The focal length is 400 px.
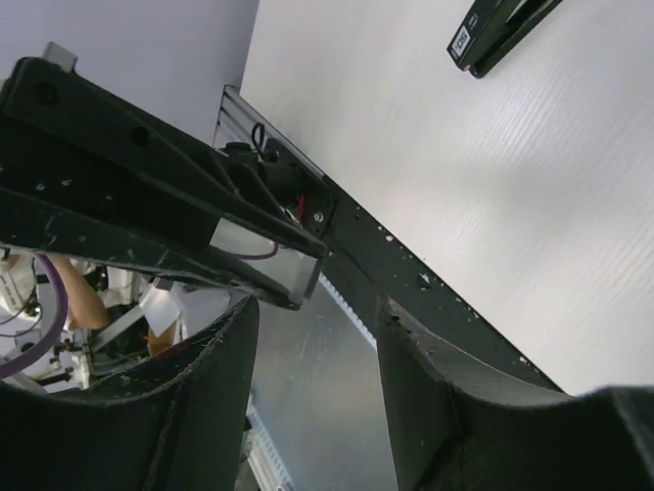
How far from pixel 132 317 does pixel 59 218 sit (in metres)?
2.514

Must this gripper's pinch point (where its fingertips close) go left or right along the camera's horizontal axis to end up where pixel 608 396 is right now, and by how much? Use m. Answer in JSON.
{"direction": "right", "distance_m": 0.028}

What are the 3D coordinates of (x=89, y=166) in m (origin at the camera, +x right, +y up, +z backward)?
(-0.098, 0.034, -0.164)

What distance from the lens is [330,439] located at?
0.567 m

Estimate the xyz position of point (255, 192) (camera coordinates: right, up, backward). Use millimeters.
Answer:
(-34, 27, -195)

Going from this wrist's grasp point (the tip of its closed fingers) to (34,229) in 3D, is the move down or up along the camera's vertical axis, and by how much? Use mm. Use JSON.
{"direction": "up", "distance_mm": 27}

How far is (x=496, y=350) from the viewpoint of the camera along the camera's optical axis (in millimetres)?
361

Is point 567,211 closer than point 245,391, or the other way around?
point 245,391

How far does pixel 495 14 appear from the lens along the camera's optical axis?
29.8 centimetres

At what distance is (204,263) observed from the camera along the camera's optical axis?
0.508 ft

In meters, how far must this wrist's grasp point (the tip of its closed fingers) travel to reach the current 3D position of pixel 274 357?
0.562

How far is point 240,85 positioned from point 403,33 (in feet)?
1.450

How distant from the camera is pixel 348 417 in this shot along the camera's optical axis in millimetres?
532

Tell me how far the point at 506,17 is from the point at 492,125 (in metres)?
0.083

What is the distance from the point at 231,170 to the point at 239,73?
658 millimetres

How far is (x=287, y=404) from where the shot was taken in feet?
2.153

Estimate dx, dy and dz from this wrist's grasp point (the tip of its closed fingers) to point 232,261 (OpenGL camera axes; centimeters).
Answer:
(-3.4, 1.5, -1.2)

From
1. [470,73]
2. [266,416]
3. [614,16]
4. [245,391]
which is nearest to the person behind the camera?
[245,391]

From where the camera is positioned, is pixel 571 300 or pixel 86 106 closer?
pixel 86 106

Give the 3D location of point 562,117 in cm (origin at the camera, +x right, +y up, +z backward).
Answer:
(18.2, 10.1, -30.5)

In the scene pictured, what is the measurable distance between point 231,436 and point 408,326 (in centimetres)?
5.4

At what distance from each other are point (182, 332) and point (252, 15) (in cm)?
59.4

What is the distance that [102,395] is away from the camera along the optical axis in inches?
2.36

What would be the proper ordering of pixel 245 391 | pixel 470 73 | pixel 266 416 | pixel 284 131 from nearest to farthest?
pixel 245 391, pixel 470 73, pixel 284 131, pixel 266 416

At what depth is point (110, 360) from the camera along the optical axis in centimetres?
268.1

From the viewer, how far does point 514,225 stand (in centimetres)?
34.2

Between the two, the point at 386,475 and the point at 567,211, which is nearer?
the point at 567,211
